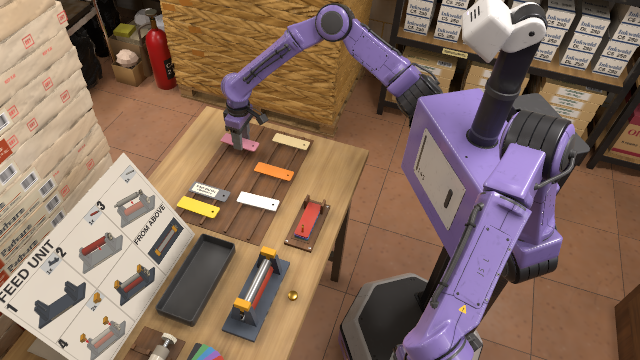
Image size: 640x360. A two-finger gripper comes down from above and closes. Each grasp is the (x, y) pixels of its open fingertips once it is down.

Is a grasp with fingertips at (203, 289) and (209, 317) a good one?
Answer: Yes

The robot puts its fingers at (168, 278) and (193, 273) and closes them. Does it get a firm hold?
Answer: Yes

